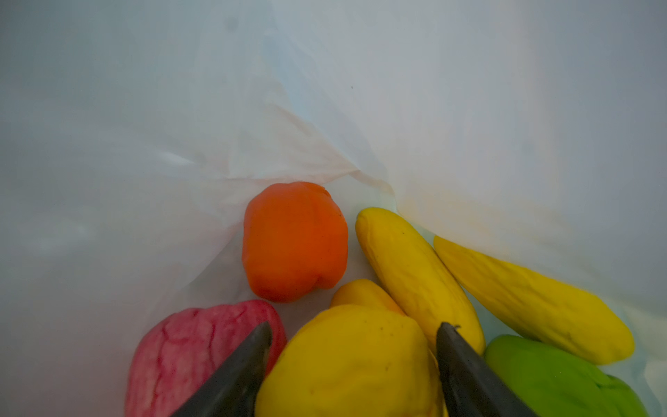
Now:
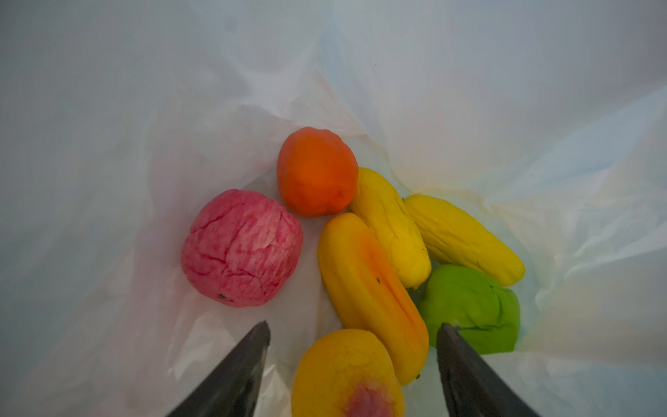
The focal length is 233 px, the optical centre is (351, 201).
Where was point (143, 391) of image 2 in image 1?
out of view
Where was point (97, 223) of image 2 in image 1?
out of view
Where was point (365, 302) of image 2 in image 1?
out of view
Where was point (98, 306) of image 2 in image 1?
out of view
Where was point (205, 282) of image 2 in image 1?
out of view
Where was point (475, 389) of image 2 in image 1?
on the gripper
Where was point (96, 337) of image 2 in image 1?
out of view
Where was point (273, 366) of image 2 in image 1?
out of view
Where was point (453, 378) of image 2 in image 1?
on the gripper
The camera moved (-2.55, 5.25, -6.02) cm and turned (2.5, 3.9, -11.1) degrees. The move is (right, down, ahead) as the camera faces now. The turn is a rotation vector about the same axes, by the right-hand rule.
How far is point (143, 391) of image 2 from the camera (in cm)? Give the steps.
Match in image 1: out of view, so can't triangulate
Depth by eye ≈ 13.0 cm
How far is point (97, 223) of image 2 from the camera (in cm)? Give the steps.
Match in image 1: out of view, so can't triangulate
Depth by eye ≈ 15.6 cm
